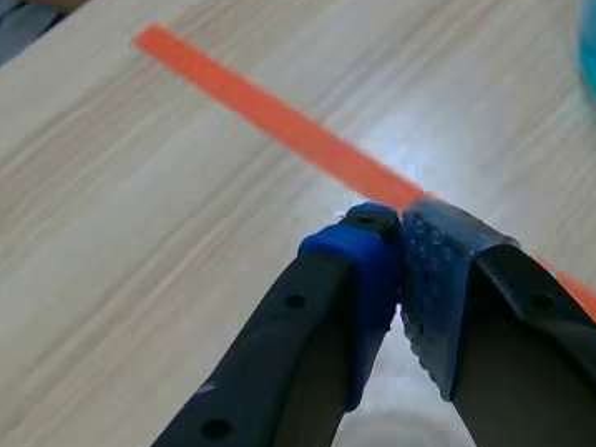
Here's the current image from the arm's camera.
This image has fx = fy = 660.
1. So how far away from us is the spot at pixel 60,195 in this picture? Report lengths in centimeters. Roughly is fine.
approximately 35 cm
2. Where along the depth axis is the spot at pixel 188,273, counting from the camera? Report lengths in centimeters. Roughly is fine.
approximately 31 cm
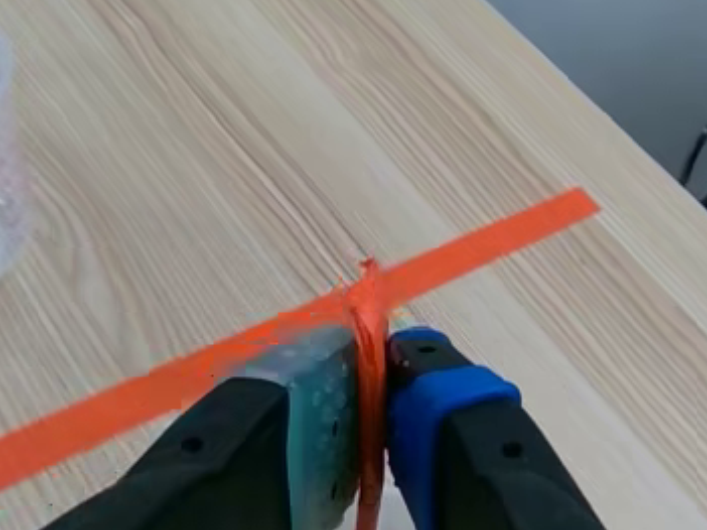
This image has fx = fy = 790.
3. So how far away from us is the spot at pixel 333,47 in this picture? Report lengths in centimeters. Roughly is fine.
approximately 48 cm
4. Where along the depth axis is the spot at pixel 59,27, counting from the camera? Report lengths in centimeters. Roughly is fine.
approximately 45 cm
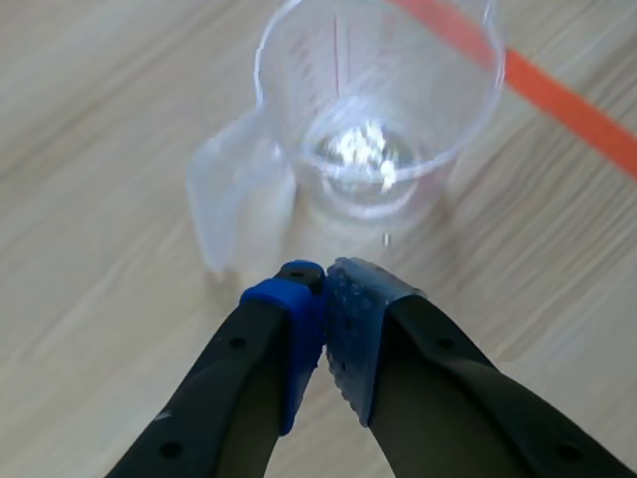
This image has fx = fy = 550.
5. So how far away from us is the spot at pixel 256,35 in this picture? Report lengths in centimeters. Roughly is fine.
approximately 33 cm
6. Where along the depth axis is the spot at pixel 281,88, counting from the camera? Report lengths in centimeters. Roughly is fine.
approximately 23 cm
